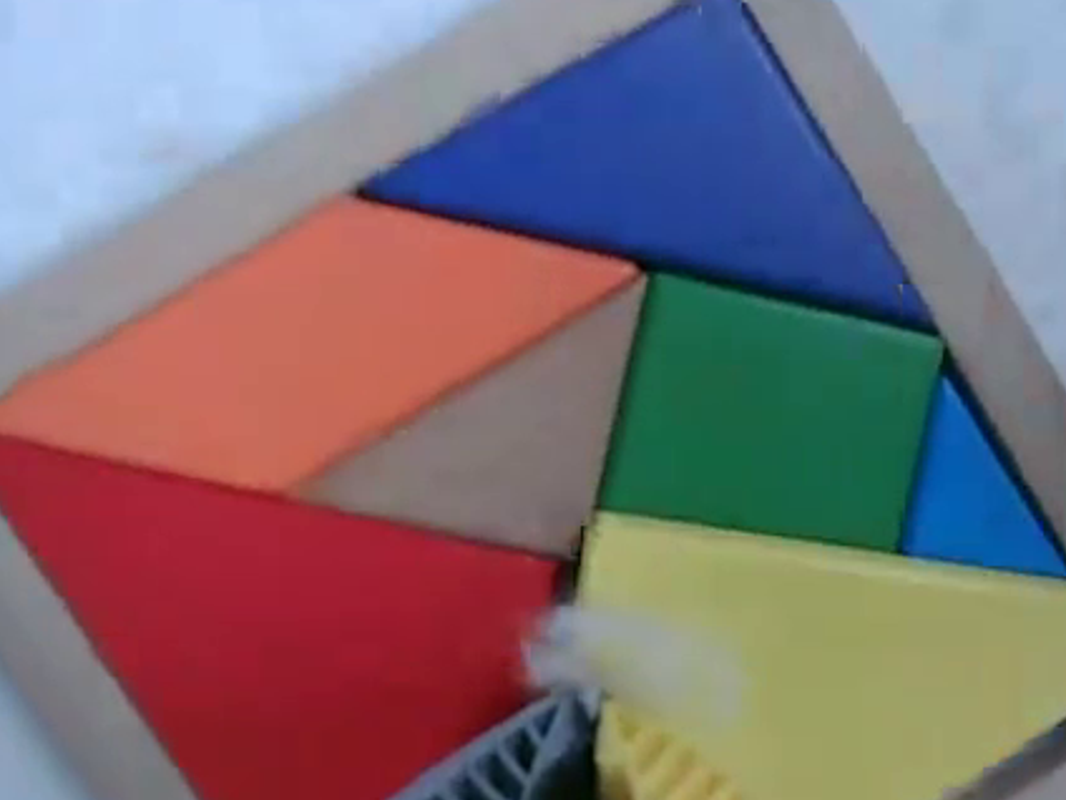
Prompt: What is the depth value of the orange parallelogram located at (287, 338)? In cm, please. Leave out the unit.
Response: 13

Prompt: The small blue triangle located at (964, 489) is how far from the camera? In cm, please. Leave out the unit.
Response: 13

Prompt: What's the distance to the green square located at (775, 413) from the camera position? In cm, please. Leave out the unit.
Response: 13

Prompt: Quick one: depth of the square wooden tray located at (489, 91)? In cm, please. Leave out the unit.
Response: 13

